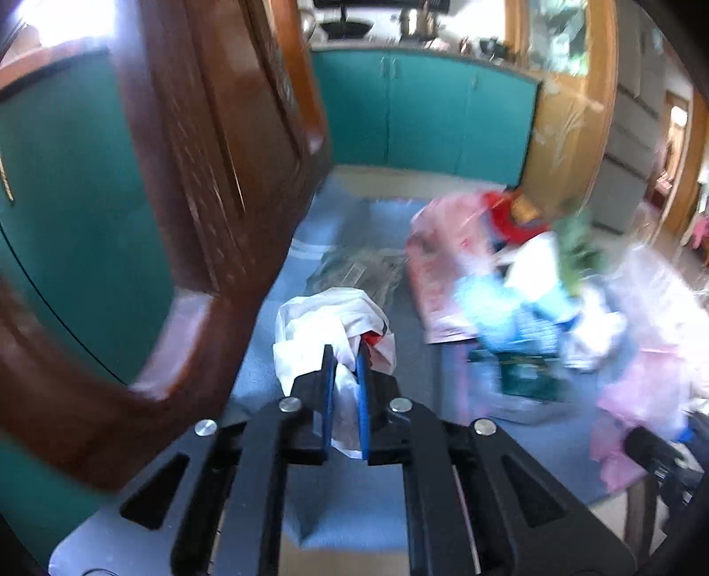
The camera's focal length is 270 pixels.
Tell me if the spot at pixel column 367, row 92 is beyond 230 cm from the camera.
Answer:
No
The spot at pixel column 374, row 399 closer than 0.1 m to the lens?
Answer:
Yes
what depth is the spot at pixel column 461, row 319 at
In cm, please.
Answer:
It's about 19 cm away.
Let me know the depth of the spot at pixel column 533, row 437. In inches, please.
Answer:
It's 6 in away.
